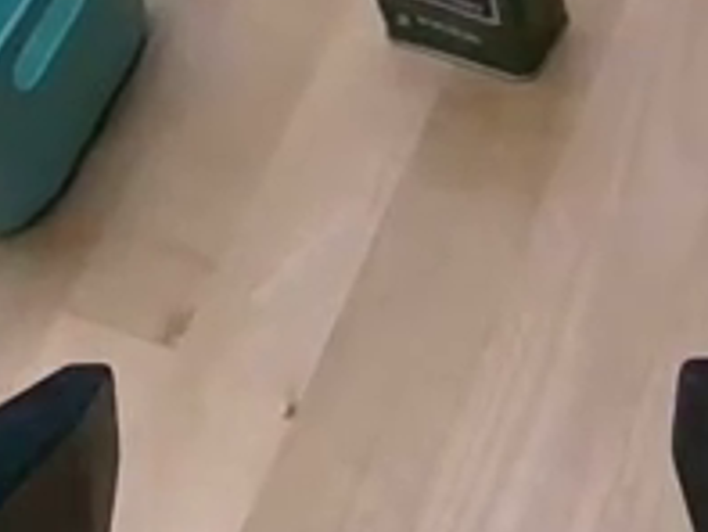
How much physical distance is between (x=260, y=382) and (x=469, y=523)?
0.255 ft

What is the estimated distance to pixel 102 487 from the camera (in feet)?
0.331

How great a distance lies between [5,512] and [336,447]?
0.898 ft

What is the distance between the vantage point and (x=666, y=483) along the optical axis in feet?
1.050

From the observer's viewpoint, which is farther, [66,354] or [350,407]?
[66,354]

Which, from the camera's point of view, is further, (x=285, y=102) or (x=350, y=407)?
(x=285, y=102)

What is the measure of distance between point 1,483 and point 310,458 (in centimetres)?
27.3

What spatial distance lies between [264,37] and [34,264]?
0.117 metres

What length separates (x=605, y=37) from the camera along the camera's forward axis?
1.275 ft

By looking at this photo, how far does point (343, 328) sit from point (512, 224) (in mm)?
62

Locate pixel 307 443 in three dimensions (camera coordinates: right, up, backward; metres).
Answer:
(-0.015, -0.053, -0.349)

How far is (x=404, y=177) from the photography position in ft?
1.256

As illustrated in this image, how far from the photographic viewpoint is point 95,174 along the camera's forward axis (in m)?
0.415

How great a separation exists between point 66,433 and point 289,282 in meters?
0.288

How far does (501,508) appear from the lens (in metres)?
0.327

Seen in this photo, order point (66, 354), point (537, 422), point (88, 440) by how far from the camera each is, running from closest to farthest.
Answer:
point (88, 440)
point (537, 422)
point (66, 354)

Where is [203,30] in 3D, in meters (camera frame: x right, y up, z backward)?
(-0.057, 0.089, -0.433)

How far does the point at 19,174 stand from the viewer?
1.258 ft

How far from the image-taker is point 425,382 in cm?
34.9

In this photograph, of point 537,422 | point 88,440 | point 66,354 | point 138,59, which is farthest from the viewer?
point 138,59

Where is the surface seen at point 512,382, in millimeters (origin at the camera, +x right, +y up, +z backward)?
(45, -33, -343)

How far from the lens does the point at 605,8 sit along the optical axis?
39.4cm

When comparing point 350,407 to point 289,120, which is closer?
point 350,407
